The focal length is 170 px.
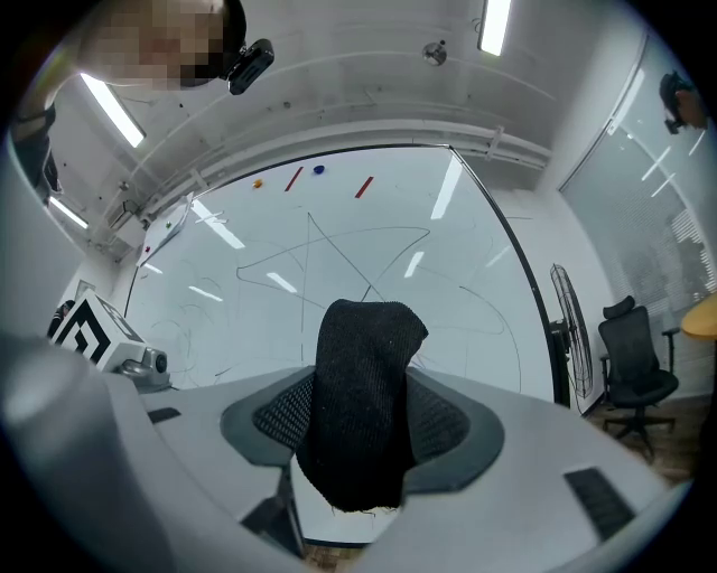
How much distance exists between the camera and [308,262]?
285 mm

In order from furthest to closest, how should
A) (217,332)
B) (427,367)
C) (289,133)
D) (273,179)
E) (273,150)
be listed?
(273,150), (289,133), (273,179), (217,332), (427,367)

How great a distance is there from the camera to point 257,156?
1.119m

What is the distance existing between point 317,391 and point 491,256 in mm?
339

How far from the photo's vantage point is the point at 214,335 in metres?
0.249

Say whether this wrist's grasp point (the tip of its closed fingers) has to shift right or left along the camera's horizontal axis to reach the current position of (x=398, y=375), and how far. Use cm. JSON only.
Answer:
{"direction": "right", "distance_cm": 3.1}

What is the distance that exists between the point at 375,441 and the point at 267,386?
0.239 ft

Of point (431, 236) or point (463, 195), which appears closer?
point (431, 236)

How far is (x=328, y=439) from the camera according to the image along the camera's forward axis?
3.29 inches

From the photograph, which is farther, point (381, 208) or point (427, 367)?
point (381, 208)

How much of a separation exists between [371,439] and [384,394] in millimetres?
30

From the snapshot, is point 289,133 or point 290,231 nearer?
point 290,231

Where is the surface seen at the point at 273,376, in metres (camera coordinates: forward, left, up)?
(0.083, 0.049, -0.052)

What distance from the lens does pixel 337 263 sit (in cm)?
28.0

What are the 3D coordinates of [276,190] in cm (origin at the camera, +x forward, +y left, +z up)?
(37.2, 21.5, 24.1)

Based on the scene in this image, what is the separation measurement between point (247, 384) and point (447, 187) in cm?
46.3

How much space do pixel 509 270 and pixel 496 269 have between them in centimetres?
2.9

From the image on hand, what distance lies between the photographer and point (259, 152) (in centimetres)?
110.2

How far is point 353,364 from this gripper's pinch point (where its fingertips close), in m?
0.010

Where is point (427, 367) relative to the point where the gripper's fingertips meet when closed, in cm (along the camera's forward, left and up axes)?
(10.5, -9.9, -6.1)

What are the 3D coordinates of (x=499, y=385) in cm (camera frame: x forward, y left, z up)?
(18.9, -20.7, -15.1)

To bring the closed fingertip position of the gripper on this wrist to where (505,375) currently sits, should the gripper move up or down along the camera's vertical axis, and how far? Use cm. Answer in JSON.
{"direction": "down", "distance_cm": 8.5}

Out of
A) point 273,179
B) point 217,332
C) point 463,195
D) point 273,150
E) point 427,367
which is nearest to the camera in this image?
point 427,367

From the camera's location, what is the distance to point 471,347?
8.46 inches

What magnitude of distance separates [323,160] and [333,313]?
0.477 meters

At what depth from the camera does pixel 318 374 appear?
3.92 inches

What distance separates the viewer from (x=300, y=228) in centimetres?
31.5
